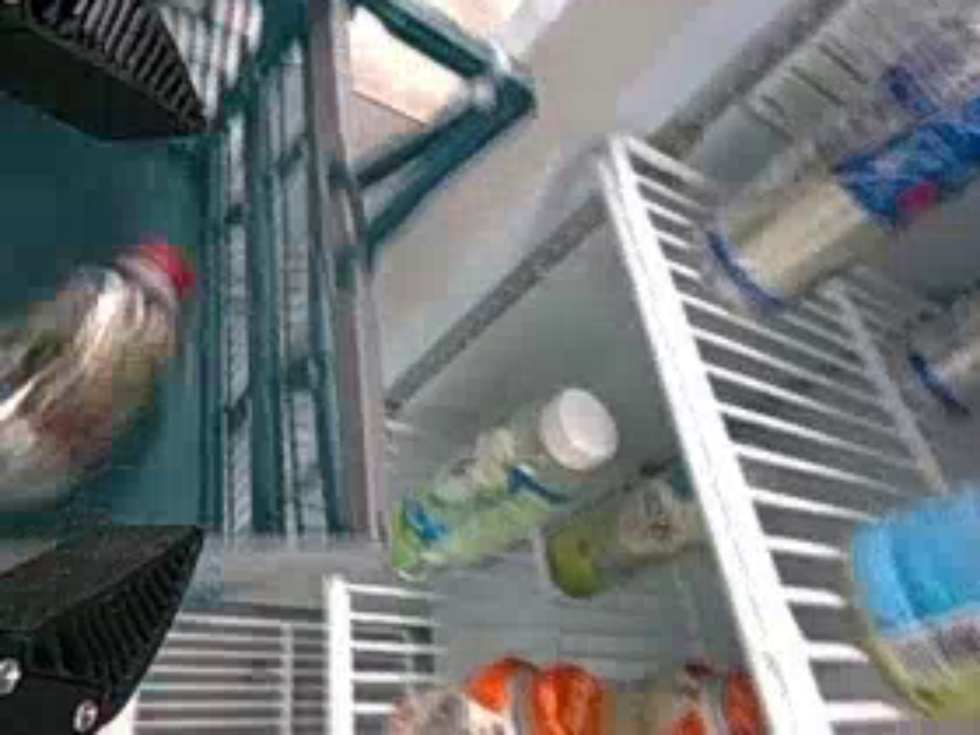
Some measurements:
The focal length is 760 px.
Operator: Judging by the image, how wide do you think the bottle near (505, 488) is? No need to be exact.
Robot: I'd say 6 cm.
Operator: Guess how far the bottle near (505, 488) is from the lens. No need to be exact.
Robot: Roughly 41 cm.
